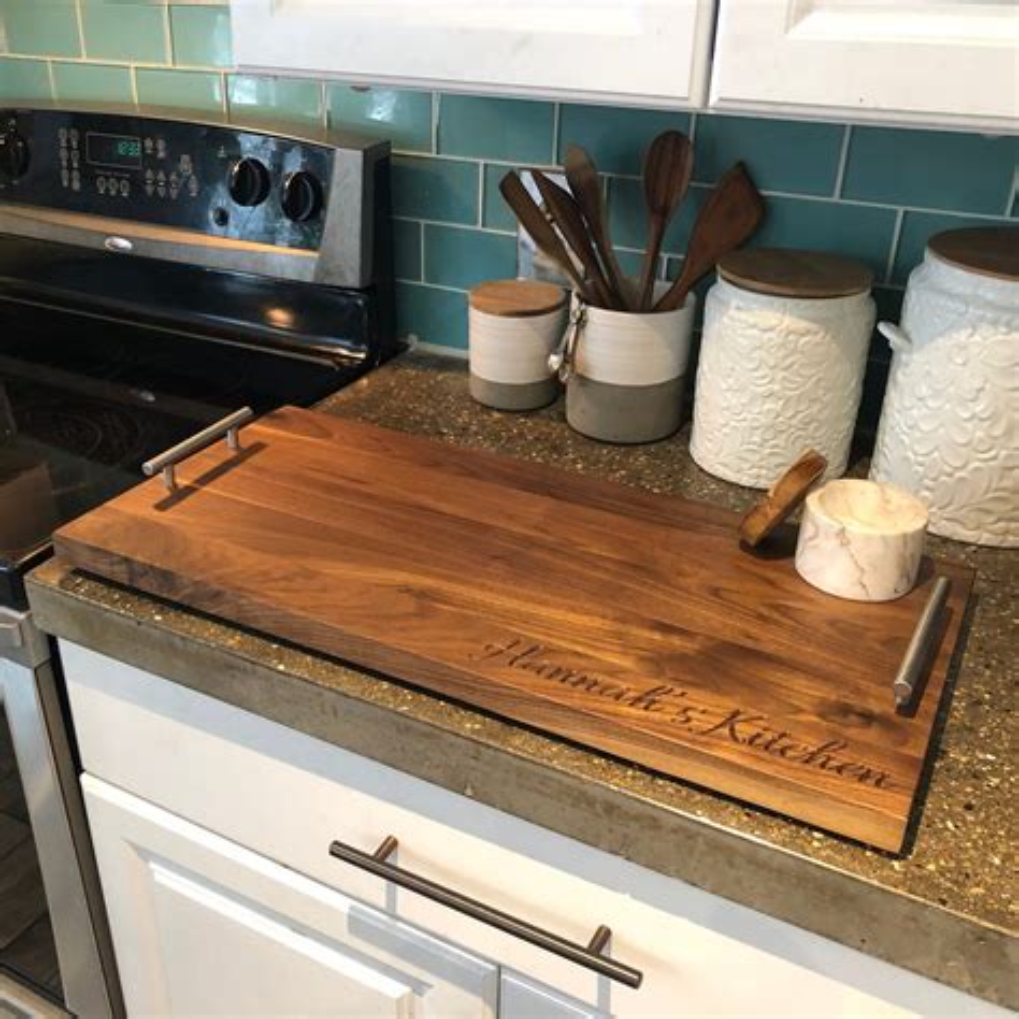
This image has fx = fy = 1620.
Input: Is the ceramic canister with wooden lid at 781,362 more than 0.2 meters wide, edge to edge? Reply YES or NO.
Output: NO
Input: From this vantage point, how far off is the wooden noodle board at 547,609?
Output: 1.19 meters
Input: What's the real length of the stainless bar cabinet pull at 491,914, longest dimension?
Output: 0.24 meters
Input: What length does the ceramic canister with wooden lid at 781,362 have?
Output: 0.20 meters
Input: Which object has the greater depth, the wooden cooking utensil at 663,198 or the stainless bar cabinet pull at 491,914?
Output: The wooden cooking utensil
